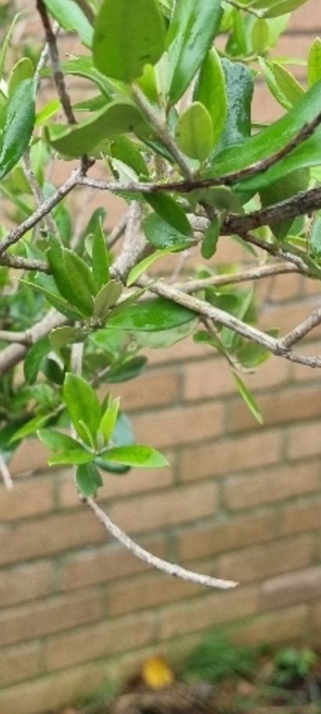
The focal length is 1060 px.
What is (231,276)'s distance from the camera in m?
0.62

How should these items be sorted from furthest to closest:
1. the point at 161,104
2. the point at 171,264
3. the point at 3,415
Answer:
the point at 171,264 > the point at 3,415 > the point at 161,104

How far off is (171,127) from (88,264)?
0.25 metres

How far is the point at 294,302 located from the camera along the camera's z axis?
218 cm

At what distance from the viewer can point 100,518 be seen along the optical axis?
0.59 metres

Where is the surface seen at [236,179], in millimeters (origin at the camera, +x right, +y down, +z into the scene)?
(29, -66, 393)

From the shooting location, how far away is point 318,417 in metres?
2.38

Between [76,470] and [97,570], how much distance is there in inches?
62.8

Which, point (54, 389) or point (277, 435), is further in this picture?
point (277, 435)

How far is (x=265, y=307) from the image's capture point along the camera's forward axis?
6.98 feet

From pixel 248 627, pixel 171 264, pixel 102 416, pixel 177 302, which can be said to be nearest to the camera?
pixel 177 302

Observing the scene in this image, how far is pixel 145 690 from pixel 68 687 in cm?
17

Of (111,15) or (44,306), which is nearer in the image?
(111,15)

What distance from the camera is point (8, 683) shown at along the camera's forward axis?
219cm

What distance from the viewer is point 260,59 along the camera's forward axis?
555 millimetres

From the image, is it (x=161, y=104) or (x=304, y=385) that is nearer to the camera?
(x=161, y=104)

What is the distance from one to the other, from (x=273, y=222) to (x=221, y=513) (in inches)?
76.2

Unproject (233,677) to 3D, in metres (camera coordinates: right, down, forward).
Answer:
(0.16, 0.69, 2.43)

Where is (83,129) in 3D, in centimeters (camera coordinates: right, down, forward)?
(-3, -7, 34)

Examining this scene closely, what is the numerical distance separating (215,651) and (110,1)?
7.31 ft

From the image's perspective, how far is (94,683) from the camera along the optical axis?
2300mm

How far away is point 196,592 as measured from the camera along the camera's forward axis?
236 centimetres

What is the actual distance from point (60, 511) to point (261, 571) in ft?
1.87
